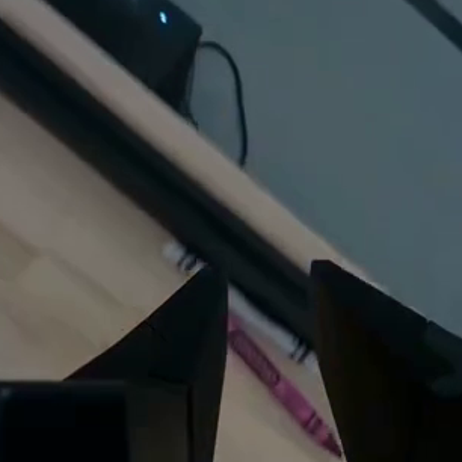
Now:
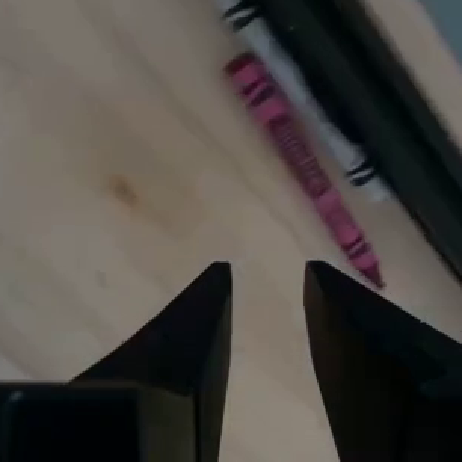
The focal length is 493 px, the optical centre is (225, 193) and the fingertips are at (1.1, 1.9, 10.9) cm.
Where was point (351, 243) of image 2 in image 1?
[307, 420]
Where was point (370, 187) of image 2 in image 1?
[308, 362]
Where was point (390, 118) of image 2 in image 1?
[307, 309]
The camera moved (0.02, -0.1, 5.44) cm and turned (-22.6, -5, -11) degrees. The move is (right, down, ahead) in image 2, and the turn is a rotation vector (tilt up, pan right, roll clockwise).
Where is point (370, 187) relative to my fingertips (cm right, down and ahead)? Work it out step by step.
Match in image 1: (308, 362)
Lens distortion: small
With the camera's turn undone = (308, 362) rotated by (22.6, 5, 11) degrees = (333, 179)
Parallax in x = 333 - 370 = -37 px
Pixels from centre = 333 - 225 = 108 px
Depth = (focal length · move right - pixels from centre · move ahead) / parallax = (493 · 0.02 - 108 · 5.44) / (-37) = (9.86 - 587.52) / (-37) = -577.66 / (-37) = 15.6 cm
Right of the camera = (x - centre x) · depth / focal length = (370 - 225) · 15.6 / 493 = 4.6 cm
Down from the camera = (y - centre y) · depth / focal length = (187 - 193) · 15.6 / 493 = -0.2 cm
Offset = (right, down, depth) - fingertips = (4.6, -0.2, 15.6) - (1.1, 1.9, 10.9) = (3.5, -2.1, 4.7) cm
Would the fingertips close on that exact spot? no
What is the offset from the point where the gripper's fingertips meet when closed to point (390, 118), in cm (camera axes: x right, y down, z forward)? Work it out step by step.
Match in image 1: (307, 309)
Lens distortion: small
With the camera's turn undone = (307, 309) rotated by (22.6, 5, 11) degrees = (345, 131)
Parallax in x = 345 - 390 = -45 px
Pixels from centre = 345 - 225 = 120 px
Depth = (focal length · move right - pixels from centre · move ahead) / parallax = (493 · 0.02 - 120 · 5.44) / (-45) = (9.86 - 652.8) / (-45) = -642.94 / (-45) = 14.3 cm
Right of the camera = (x - centre x) · depth / focal length = (390 - 225) · 14.3 / 493 = 4.8 cm
Down from the camera = (y - centre y) · depth / focal length = (118 - 193) · 14.3 / 493 = -2.2 cm
Offset = (right, down, depth) - fingertips = (4.8, -2.2, 14.3) - (1.1, 1.9, 10.9) = (3.7, -4.1, 3.4) cm
Would the fingertips close on that exact spot? no
